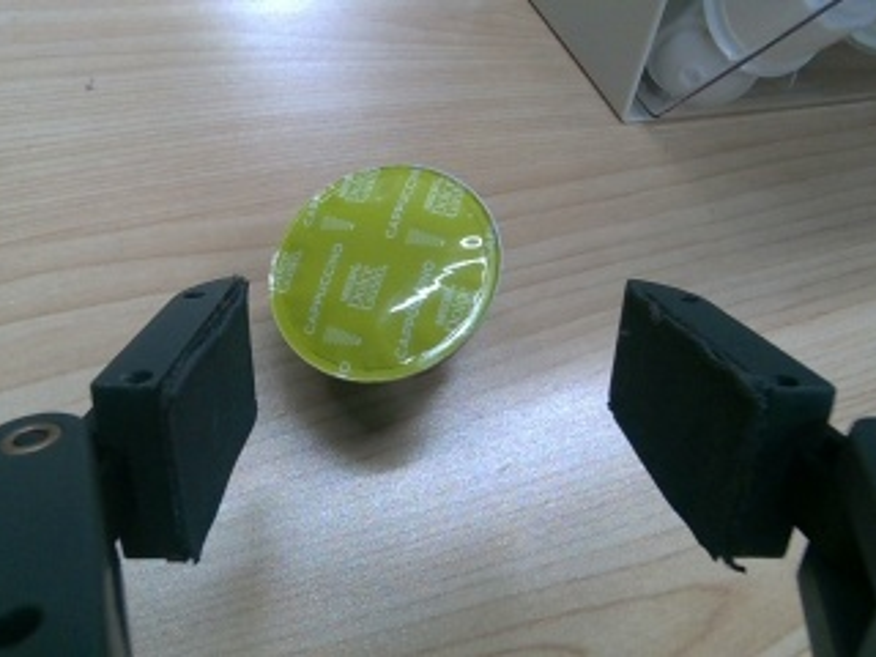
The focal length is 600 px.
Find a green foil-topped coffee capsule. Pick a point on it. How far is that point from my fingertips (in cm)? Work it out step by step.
Where the fingertips would meet: pixel (423, 303), depth ≈ 10.8 cm
Green foil-topped coffee capsule: pixel (387, 264), depth ≈ 12.7 cm
Ahead = object depth − fingertip depth = 12.7 − 10.8 = 1.9 cm
Right of the fingertips ≈ -0.7 cm
Down from the fingertips ≈ -0.9 cm
Distance = √(ahead² + right² + down²) = √(1.9² + (-0.7)² + (-0.9)²) = 2.2 cm
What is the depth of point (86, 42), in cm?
21.6
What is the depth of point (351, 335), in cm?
12.3
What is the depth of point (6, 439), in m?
0.070
